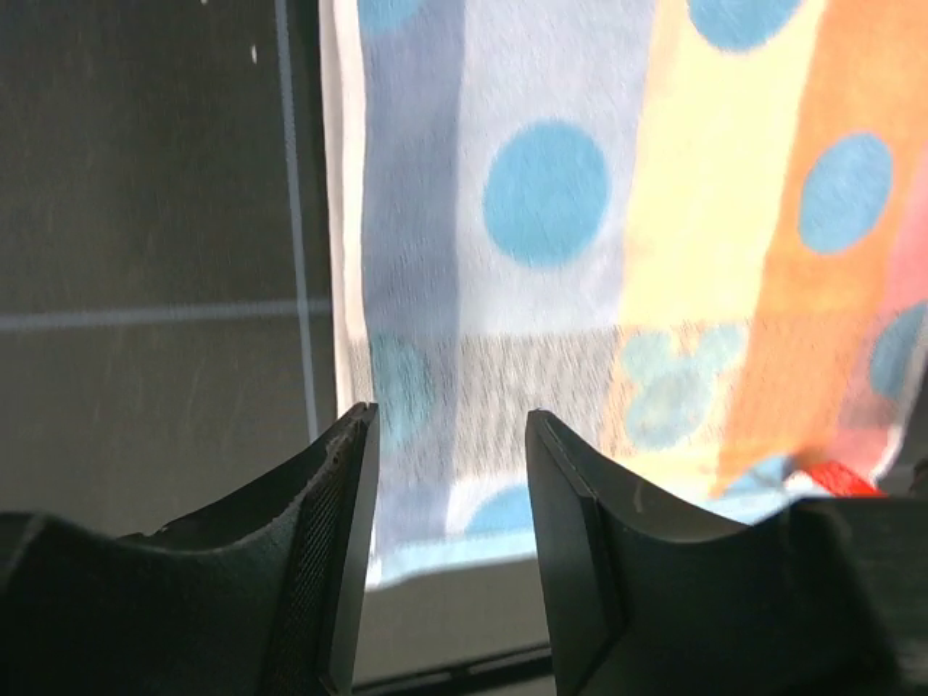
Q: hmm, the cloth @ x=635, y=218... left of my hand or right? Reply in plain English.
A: For alignment with the cloth @ x=635, y=218, the direction of travel is right.
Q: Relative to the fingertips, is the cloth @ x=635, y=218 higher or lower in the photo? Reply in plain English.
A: In the photo, the cloth @ x=635, y=218 appears higher than the fingertips.
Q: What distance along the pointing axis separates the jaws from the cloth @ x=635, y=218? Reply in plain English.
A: Along where the gripper points, the separation between its tips and the cloth @ x=635, y=218 is 8.2 cm.
